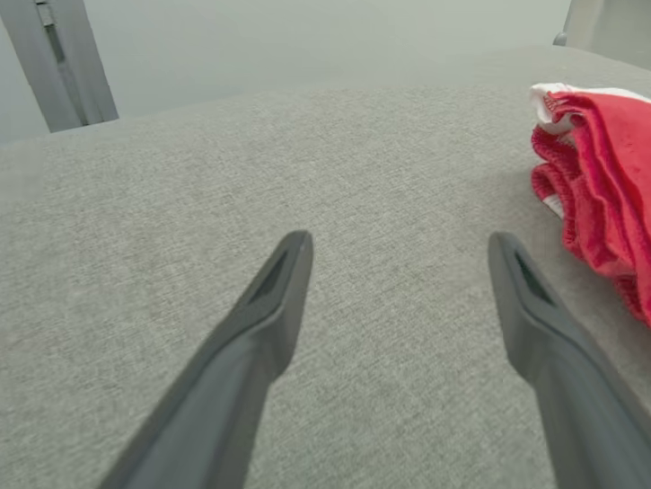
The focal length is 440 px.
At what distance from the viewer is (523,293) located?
81 millimetres

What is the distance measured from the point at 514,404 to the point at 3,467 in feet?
0.50

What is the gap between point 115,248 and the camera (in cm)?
19.9

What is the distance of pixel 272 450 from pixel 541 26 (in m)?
1.06

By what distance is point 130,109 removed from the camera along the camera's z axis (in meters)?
0.59

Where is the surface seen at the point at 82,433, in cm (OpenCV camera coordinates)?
(-7.0, 5.5, 13.9)

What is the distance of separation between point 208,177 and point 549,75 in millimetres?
332

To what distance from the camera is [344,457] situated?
0.13 metres

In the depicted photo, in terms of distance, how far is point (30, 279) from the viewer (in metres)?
0.19

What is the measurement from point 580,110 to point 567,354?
0.15 metres

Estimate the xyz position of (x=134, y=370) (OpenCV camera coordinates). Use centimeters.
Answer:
(-6.1, 4.1, 15.4)

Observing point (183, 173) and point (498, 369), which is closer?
point (498, 369)

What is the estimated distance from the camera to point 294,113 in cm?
30.8

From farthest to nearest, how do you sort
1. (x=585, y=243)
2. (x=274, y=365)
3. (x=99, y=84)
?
1. (x=99, y=84)
2. (x=585, y=243)
3. (x=274, y=365)

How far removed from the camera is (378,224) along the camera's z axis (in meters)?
0.21

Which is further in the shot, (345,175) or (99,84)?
(99,84)

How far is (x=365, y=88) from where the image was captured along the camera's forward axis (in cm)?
35.4

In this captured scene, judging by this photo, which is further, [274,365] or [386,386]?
[386,386]

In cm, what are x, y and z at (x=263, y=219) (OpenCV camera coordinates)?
(-2.8, -1.2, 21.1)

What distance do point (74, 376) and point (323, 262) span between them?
0.09m

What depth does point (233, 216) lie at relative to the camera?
0.21 meters

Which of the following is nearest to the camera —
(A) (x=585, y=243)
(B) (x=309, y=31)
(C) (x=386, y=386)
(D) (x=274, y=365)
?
(D) (x=274, y=365)

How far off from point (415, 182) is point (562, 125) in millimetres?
78
